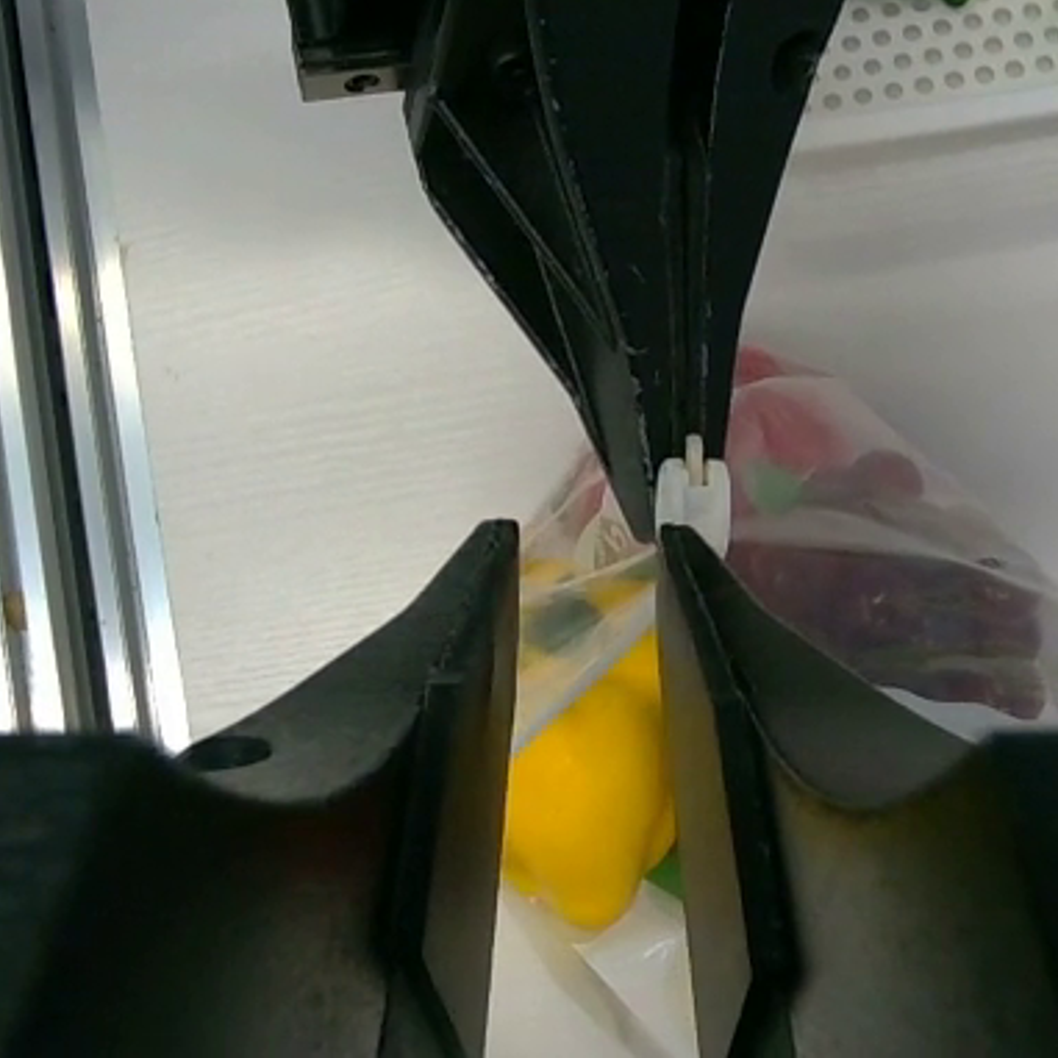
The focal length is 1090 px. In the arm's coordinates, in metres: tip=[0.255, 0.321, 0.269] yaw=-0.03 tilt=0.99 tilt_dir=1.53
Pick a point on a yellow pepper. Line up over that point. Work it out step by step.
Yellow pepper: pixel (590, 792)
Spot straight below the gripper: (585, 539)
Error right in the image ≈ 0.001 m
Error up in the image ≈ -0.062 m
Image right, in the arm's axes = (cos(yaw), sin(yaw)) = (cos(-0.03), sin(-0.03)) = (1.000, -0.030)
Image up, in the arm's axes = (-sin(yaw), cos(yaw)) = (0.030, 1.000)
Move = error right · image right + error up · image up = 0.001 · (1.000, -0.030) + (-0.062) · (0.030, 1.000) = (-0.001, -0.062) m
Goal = tip + move = (0.255, 0.321) + (-0.001, -0.062) = (0.254, 0.259) m
Distance to move = √((-0.001)² + (-0.062)²) = 0.062 m
Lined up to begin with (within 0.02 m)? 0.062 ≥ 0.02, so no
